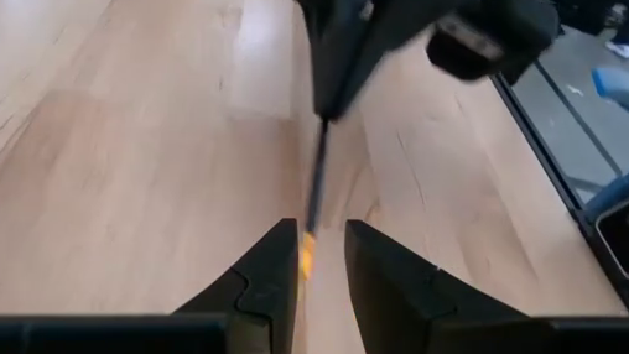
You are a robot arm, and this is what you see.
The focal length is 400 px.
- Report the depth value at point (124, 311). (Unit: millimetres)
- 146 millimetres.
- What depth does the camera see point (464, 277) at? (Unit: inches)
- 8.5 inches.
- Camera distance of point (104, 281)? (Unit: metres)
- 0.150 metres.
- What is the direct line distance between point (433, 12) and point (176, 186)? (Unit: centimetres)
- 14.8 centimetres.
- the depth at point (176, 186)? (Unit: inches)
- 7.5 inches.
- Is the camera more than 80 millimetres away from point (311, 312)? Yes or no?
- Yes.
